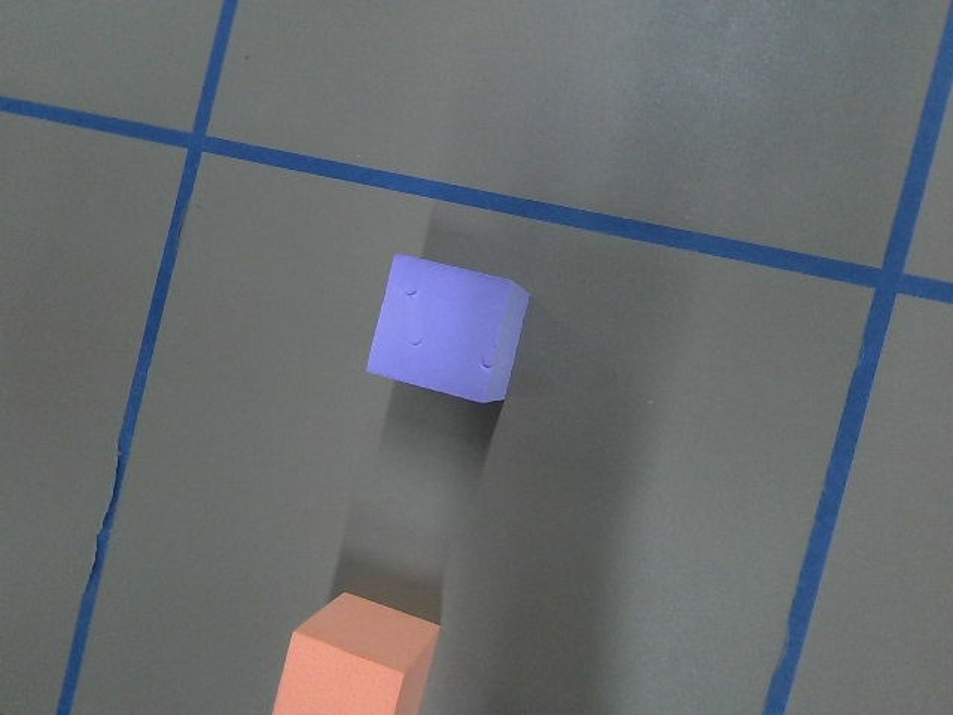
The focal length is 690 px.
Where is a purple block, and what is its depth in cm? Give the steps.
Location: (451, 321)
Edge pixels: (381, 312), (516, 346)
Apparent size = √((516 − 381)² + (346 − 312)²) = 139 px
Real size ≈ 7.3 cm
Depth = focal length × real size ÷ apparent size = 690 × 7.3 ÷ 139 = 36.2 cm
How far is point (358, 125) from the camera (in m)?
0.408
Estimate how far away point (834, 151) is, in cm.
35.2
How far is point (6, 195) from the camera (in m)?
0.462
